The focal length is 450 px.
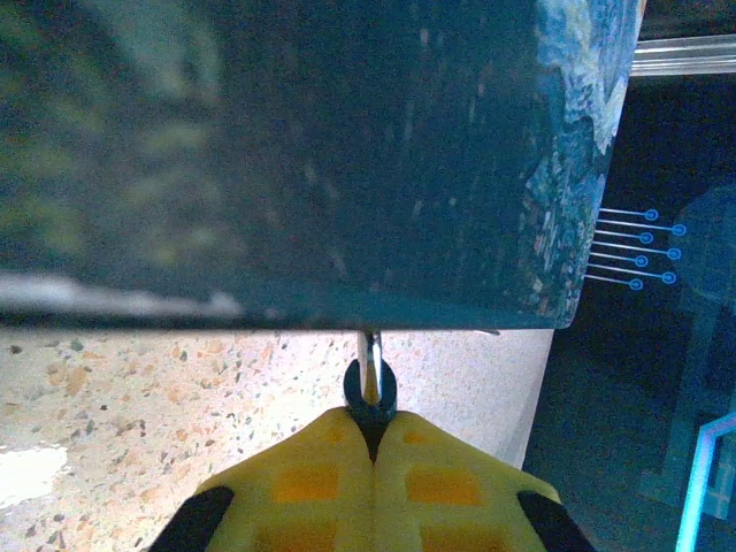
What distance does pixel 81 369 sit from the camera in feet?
0.292

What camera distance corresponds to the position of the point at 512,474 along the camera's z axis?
0.066m

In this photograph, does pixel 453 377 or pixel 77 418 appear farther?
pixel 453 377

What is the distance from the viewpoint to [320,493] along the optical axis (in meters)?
0.062

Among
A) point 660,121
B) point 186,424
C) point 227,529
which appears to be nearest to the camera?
point 227,529

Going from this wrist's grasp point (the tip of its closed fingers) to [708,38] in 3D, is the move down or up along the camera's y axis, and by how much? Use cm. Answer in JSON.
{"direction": "up", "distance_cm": 38.4}

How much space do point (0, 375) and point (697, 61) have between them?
889mm

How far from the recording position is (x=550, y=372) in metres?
0.700

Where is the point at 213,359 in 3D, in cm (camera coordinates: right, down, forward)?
(-4.1, 2.2, 11.8)

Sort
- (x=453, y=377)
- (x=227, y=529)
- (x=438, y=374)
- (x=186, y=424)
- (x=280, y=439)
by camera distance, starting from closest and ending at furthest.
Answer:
(x=227, y=529) → (x=186, y=424) → (x=280, y=439) → (x=438, y=374) → (x=453, y=377)

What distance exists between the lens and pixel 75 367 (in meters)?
0.088

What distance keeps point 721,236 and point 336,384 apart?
0.700 m

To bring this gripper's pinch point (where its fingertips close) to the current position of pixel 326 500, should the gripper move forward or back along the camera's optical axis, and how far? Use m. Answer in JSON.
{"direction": "back", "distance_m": 0.033}

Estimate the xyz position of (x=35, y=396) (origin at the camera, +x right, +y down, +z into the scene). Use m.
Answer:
(-0.062, 0.023, 0.083)

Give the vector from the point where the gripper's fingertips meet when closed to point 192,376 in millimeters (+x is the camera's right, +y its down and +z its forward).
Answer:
(-46, -9, 20)

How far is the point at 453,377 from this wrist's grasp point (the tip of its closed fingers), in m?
0.209

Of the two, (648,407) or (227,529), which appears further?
(648,407)

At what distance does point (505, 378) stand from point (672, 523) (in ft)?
1.284

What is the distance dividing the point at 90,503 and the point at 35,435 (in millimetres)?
23

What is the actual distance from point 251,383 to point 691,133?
0.799 meters

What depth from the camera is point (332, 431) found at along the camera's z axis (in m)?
0.081

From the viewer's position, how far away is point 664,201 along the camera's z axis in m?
0.676

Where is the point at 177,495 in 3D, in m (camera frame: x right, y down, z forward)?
(-0.050, 0.057, 0.116)

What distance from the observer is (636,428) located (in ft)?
2.067

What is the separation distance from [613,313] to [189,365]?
0.705 m

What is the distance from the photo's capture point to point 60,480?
8.9cm

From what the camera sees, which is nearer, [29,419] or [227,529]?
[227,529]
